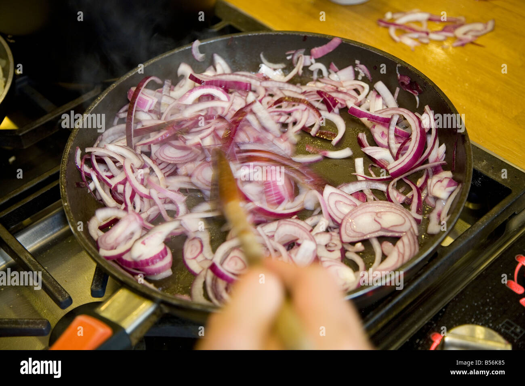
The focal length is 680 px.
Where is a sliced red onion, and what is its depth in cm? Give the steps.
Location: (376, 221)
Edges: (341, 225), (412, 217)
Apparent span = √((412 − 341)² + (225 − 217)²) = 71 px
Physical span ≈ 4.9 cm
Depth = focal length × physical span / apparent span = 680 × 4.9 / 71 = 46.9 cm
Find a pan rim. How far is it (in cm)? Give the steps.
Location: (208, 308)
Edges: (66, 217), (466, 135)
Apparent span = √((466 − 66)² + (217 − 135)²) = 408 px
Physical span ≈ 24.6 cm
Depth = focal length × physical span / apparent span = 680 × 24.6 / 408 = 41.0 cm
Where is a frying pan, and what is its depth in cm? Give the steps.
Location: (331, 170)
Edges: (70, 217), (444, 97)
Apparent span = √((444 − 70)² + (217 − 97)²) = 393 px
Physical span ≈ 29.7 cm
Depth = focal length × physical span / apparent span = 680 × 29.7 / 393 = 51.4 cm
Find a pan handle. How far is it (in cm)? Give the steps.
Location: (110, 324)
Edges: (50, 349), (158, 305)
Apparent span = √((158 − 50)² + (349 − 305)²) = 117 px
Physical span ≈ 6.4 cm
Depth = focal length × physical span / apparent span = 680 × 6.4 / 117 = 37.2 cm
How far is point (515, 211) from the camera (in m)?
0.472
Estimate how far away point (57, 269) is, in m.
0.485
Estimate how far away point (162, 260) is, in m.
0.445
